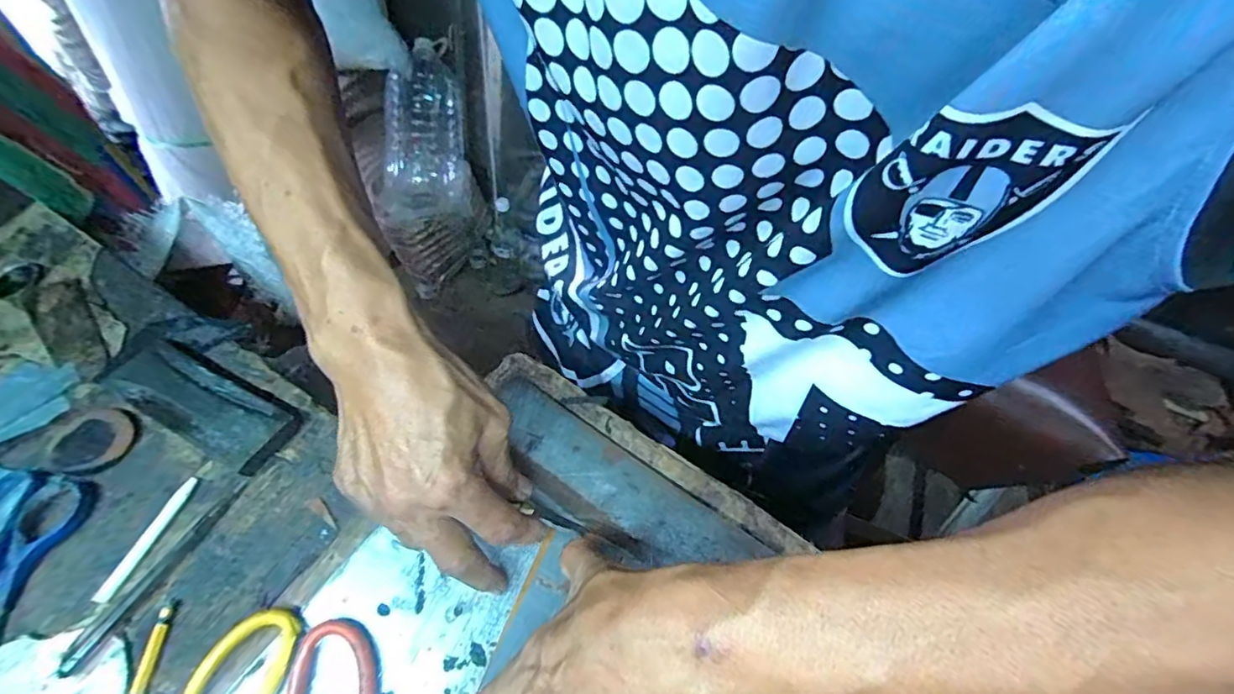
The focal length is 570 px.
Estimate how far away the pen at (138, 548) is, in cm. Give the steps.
Edges: (197, 477), (97, 604)
Actual span across the line of sight ≈ 10.9 cm
Span in the image = √((197 − 97)² + (604 − 477)²) = 162 px
Distance from the camera = focal length × actual span / span in the image = 570 × 10.9 / 162 = 38.4 cm
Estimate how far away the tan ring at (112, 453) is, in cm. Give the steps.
Edges: (49, 442), (136, 442)
Actual span across the line of sight ≈ 6.5 cm
Span in the image = 136 − 49 = 87 px
Distance from the camera = focal length × actual span / span in the image = 570 × 6.5 / 87 = 42.6 cm
